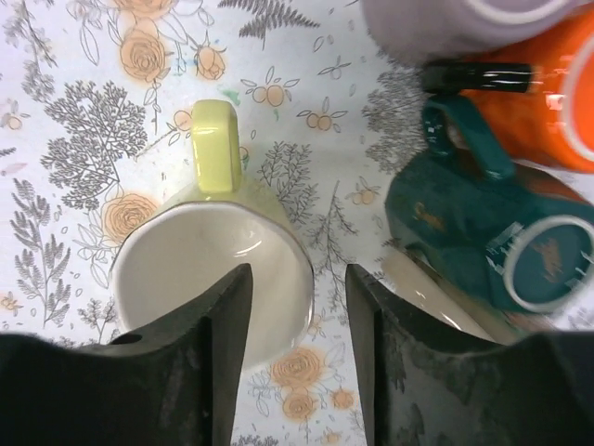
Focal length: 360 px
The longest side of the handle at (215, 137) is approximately four centimetres.
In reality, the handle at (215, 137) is two centimetres wide.
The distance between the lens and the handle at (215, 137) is fourteen centimetres.
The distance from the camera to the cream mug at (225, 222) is twenty-four centimetres.
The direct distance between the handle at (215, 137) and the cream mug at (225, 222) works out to eleven centimetres.
